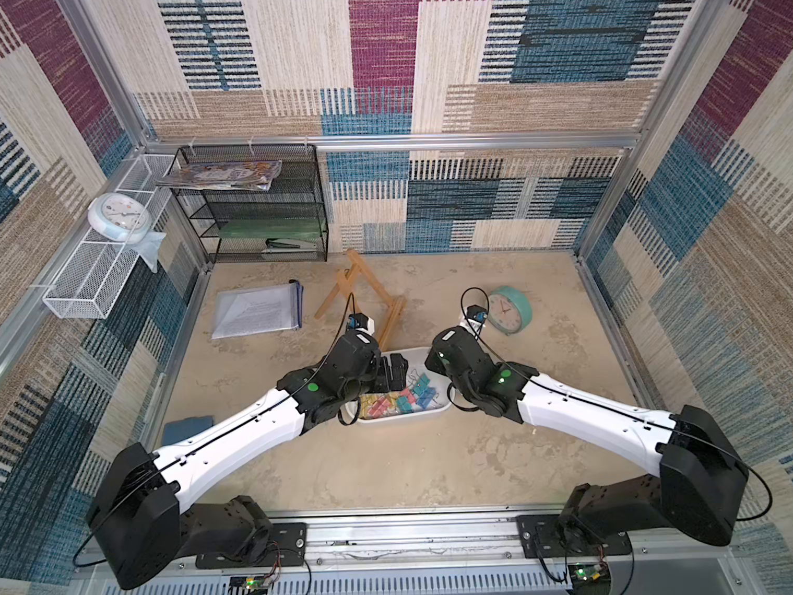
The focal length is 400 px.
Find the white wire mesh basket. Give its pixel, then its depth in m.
(88, 284), 0.712 m
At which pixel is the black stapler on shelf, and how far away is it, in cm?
(274, 243), 112.9 cm
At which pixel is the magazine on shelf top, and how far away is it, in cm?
(258, 175), 88.4 cm
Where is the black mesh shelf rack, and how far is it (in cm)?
(233, 224), 111.6 cm
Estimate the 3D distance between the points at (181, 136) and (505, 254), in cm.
94.9
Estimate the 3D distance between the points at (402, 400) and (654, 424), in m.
0.53
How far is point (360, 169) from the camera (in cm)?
103.7
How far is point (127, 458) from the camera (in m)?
0.43
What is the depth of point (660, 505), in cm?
45.6
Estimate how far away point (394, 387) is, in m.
0.72
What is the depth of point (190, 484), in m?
0.42
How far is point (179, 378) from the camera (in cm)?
97.7
